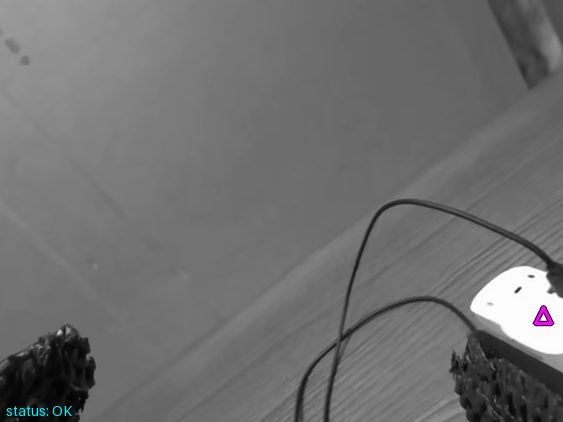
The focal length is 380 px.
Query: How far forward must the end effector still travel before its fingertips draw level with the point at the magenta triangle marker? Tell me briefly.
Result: 132 millimeters in the pointing direction.
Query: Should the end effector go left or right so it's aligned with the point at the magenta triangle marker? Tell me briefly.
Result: My answer: right.
